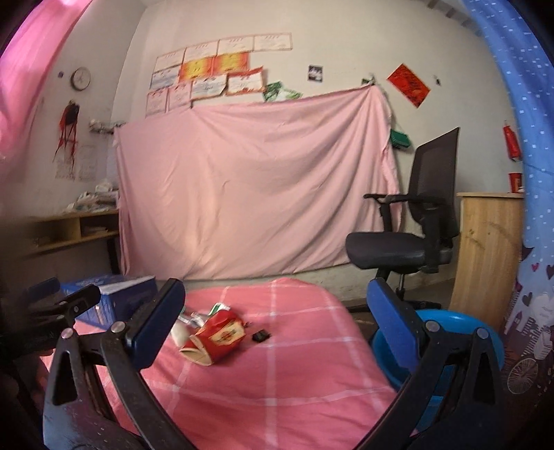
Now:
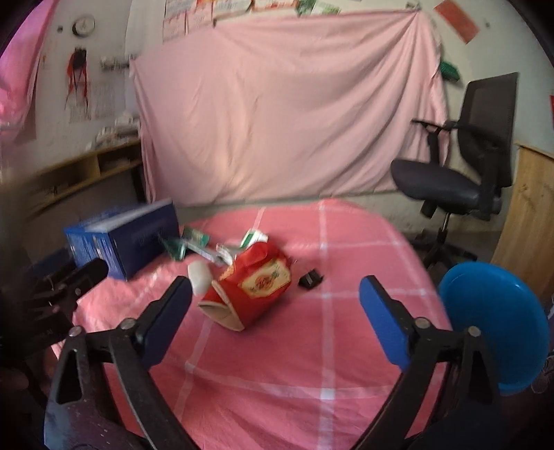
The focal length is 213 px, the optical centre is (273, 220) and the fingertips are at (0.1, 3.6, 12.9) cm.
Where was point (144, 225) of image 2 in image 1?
[135, 295]
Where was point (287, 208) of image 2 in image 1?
[246, 287]
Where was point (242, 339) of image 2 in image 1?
[211, 371]
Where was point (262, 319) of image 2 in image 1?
[224, 359]
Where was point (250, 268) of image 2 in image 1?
[216, 327]
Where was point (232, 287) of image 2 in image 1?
[204, 339]
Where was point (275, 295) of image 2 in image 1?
[234, 344]
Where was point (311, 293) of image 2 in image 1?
[260, 344]
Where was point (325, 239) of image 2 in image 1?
[274, 309]
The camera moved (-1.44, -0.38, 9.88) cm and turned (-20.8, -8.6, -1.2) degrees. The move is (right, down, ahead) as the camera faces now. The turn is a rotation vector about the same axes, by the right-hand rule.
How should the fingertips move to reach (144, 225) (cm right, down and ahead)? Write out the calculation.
Same point in image 1: (135, 295)
Lens distortion: too large to triangulate
Depth by eye ≈ 26.4 cm
Right of the camera ≈ -18.4 cm
Down from the camera ≈ 0.7 cm
Offset = (right, down, depth) - fingertips = (-18.4, 0.7, 26.4) - (0.1, 3.6, 12.9) = (-18.5, -2.9, 13.5) cm
Between the fingers? no
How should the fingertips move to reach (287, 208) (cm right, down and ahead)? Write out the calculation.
Same point in image 1: (246, 287)
Lens distortion: small
Without the rotation = (246, 287) rotated by (20.8, 8.6, 1.2) degrees = (278, 207)
Parallax in x = 278 - 287 = -9 px, too small to triangulate
Depth by eye ≈ 36.7 cm
Right of the camera = (x - centre x) * depth / focal length = (287 - 273) * 36.7 / 213 = 2.4 cm
Down from the camera = (y - centre y) * depth / focal length = (208 - 220) * 36.7 / 213 = -2.1 cm
Offset = (right, down, depth) - fingertips = (2.4, -2.1, 36.7) - (0.1, 3.6, 12.9) = (2.3, -5.7, 23.8) cm
Between the fingers? no
